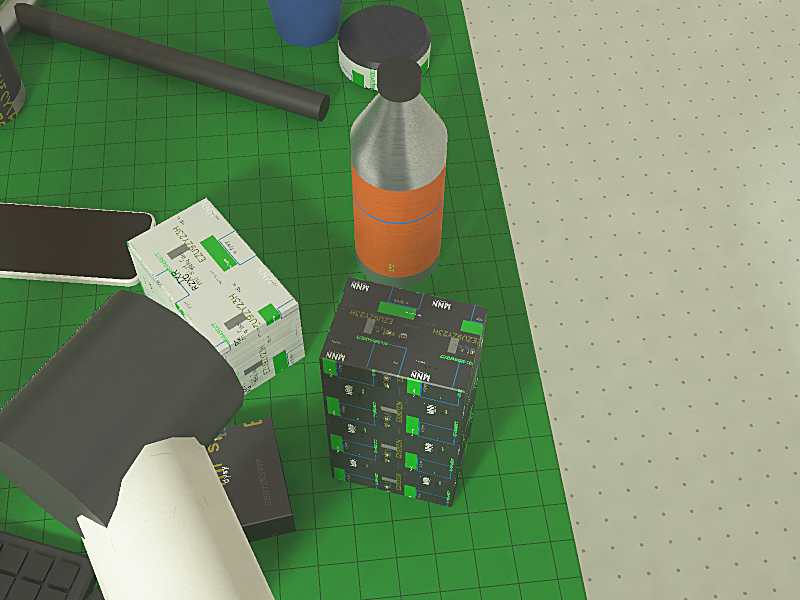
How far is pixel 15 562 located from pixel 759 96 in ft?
5.052

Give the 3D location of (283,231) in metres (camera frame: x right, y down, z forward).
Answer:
(-0.097, -0.057, 0.896)

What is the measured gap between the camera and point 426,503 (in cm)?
76.3

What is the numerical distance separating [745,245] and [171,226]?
1135mm

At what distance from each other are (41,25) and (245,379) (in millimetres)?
438

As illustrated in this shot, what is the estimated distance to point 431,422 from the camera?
662 mm

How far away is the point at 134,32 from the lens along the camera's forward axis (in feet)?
3.373

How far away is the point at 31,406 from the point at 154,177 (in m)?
0.616

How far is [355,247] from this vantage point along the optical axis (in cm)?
86.7

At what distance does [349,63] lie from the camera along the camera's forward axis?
3.187ft

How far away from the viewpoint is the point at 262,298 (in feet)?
2.517

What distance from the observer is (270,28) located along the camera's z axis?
3.388 ft

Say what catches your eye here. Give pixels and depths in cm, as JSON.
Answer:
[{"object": "can", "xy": [381, 42], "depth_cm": 97.3}, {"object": "box", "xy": [220, 291], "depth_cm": 77.0}]

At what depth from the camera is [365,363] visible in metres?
0.631

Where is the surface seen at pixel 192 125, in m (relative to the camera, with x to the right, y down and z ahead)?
(-0.186, -0.156, 0.962)

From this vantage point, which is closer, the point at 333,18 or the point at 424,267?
the point at 424,267

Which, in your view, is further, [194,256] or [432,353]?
[194,256]

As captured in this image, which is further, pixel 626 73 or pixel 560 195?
pixel 626 73
